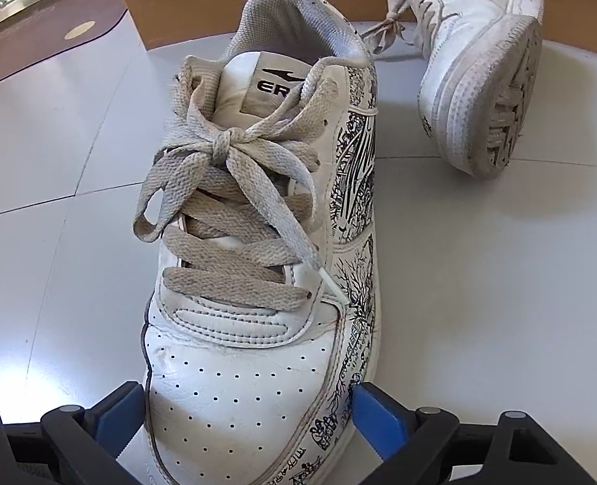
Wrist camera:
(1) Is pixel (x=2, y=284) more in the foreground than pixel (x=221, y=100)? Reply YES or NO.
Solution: NO.
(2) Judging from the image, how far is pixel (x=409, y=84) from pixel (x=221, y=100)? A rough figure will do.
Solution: About 22 cm.
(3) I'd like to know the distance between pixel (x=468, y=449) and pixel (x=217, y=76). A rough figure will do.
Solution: About 16 cm.
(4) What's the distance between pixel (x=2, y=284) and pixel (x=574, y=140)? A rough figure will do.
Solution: About 49 cm.
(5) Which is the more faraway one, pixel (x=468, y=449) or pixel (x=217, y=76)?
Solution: Pixel (x=217, y=76).
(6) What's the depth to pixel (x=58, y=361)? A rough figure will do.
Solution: About 21 cm.
